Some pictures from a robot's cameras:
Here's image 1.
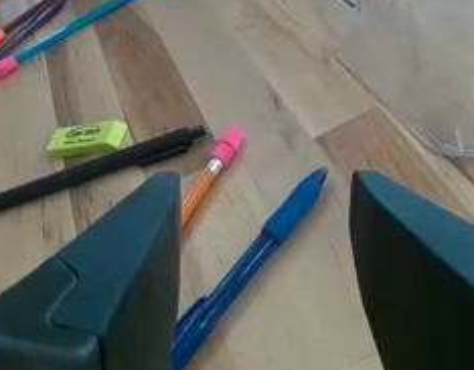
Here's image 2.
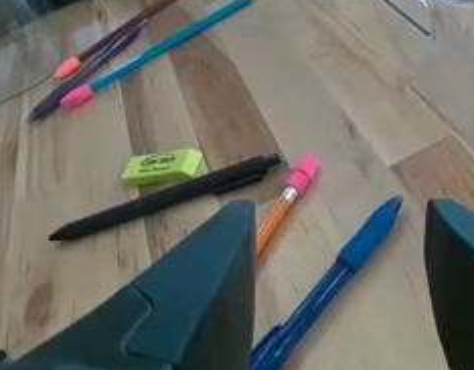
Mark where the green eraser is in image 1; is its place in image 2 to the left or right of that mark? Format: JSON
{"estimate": "right"}

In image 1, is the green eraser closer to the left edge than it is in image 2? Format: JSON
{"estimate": "yes"}

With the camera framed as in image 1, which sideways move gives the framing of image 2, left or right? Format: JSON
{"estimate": "left"}

